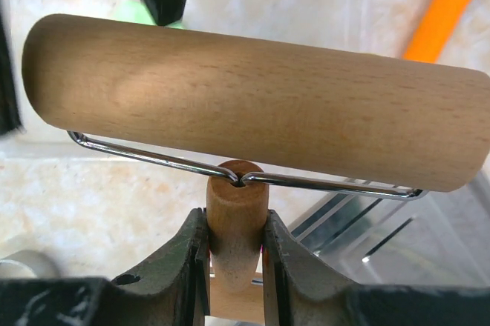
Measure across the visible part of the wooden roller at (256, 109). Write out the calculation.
True size ≈ 2.6 cm
Opposite edges: (249, 159), (267, 40)
Size in the image = √((267 − 249)² + (159 − 40)²) = 120 px
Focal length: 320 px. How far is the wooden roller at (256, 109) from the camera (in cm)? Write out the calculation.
Distance = focal length × true size ÷ size in the image = 320 × 2.6 ÷ 120 = 6.9 cm
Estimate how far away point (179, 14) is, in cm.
13.8
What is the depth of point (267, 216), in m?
0.131
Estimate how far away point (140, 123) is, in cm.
7.1
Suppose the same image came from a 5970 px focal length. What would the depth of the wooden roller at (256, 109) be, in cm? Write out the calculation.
Distance = focal length × true size ÷ size in the image = 5970 × 2.6 ÷ 120 = 129.3 cm
